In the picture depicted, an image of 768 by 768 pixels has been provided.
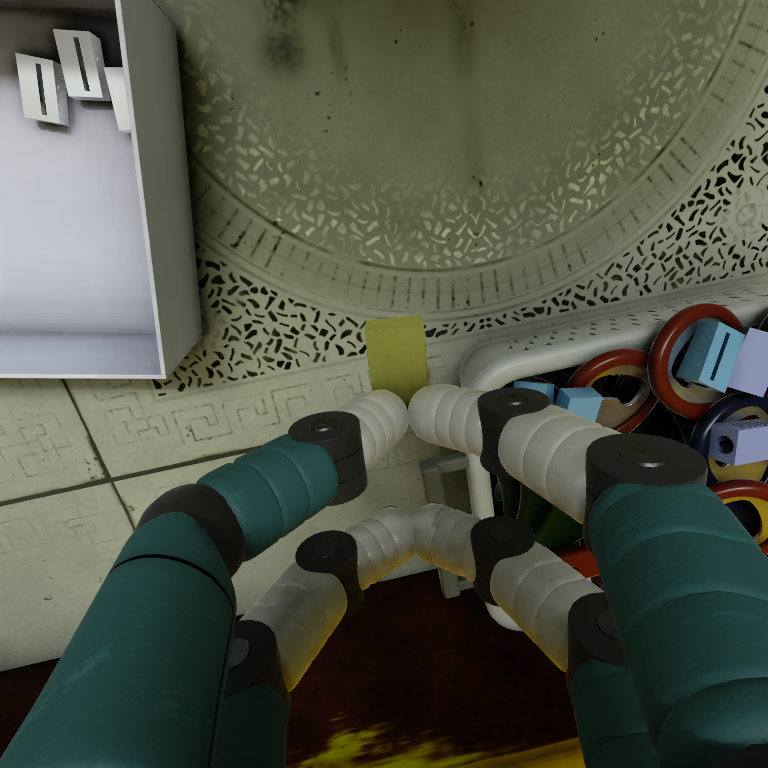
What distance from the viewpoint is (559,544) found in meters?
0.244

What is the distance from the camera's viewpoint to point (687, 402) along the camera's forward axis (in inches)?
8.19

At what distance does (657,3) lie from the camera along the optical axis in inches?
9.35

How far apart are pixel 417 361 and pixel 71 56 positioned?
216 millimetres

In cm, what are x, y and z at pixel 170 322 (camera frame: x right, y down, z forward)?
(-9.6, -2.8, 21.1)

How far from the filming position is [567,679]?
0.315ft

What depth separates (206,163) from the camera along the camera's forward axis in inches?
9.36

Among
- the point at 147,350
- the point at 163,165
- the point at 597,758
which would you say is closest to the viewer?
the point at 597,758

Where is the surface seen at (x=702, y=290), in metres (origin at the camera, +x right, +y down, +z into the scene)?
(0.204, -0.060, 0.300)

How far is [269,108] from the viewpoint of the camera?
0.763 feet

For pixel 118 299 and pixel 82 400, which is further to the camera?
pixel 82 400

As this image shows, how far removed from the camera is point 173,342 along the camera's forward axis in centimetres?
21.5

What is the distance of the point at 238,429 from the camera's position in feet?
0.964

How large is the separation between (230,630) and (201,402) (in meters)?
0.240

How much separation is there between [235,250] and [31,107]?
0.104 meters

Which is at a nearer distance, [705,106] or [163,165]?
[163,165]

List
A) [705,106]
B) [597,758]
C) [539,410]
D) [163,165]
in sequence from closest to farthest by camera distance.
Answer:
[597,758], [539,410], [163,165], [705,106]

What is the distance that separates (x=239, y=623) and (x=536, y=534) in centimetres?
17.8

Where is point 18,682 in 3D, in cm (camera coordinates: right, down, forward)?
(-25.6, 20.9, 32.7)

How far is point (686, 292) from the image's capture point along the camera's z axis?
299 mm

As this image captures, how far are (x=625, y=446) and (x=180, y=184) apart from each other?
0.228 meters

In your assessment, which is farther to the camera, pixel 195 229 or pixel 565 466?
pixel 195 229

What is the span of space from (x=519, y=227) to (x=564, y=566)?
0.699ft
